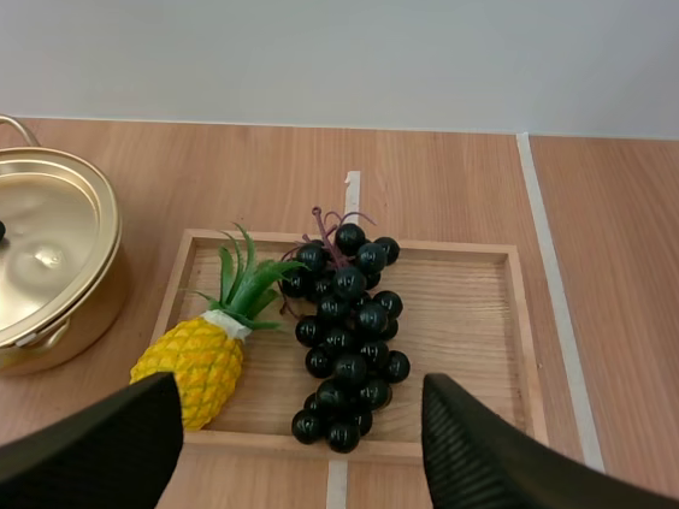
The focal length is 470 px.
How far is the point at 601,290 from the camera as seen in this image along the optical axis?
360 mm

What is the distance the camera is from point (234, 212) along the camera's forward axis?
1.351ft

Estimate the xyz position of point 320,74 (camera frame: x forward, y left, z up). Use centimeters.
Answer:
(41.9, 1.6, 16.1)

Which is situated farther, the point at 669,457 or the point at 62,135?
the point at 62,135

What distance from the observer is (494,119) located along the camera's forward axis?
449 millimetres

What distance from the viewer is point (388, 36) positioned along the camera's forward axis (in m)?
0.384

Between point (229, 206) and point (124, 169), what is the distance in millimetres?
114

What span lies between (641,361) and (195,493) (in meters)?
0.319

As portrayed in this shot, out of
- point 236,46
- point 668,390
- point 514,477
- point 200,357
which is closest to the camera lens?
point 514,477

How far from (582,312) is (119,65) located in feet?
1.460

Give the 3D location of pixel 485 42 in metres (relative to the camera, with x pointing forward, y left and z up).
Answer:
(0.382, -0.120, 0.174)

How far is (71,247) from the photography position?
1.012 feet

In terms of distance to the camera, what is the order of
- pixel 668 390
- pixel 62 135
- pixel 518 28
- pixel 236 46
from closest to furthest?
pixel 668 390, pixel 518 28, pixel 236 46, pixel 62 135

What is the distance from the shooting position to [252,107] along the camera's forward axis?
456 mm

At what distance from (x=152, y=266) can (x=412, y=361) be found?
22.1 centimetres

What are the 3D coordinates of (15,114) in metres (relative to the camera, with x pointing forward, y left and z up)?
(0.483, 0.329, 0.142)

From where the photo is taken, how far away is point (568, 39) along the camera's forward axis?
0.374m

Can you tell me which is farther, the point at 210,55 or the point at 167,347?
the point at 210,55

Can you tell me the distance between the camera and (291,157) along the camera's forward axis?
447 mm

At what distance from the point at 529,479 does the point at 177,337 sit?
245 mm

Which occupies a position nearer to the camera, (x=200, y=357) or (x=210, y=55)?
(x=200, y=357)

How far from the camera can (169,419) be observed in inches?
4.46

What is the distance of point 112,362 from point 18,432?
0.070 meters
